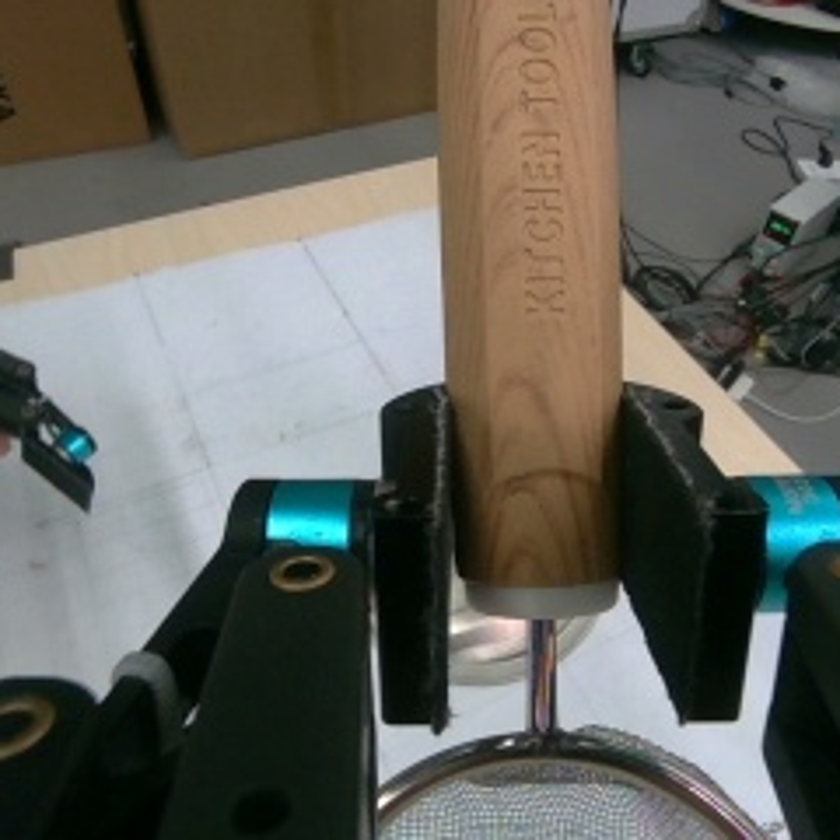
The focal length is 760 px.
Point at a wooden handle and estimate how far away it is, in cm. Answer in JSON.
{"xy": [530, 183], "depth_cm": 10.0}
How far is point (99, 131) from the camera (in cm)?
185.1
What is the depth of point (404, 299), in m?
0.565
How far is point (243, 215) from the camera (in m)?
0.658
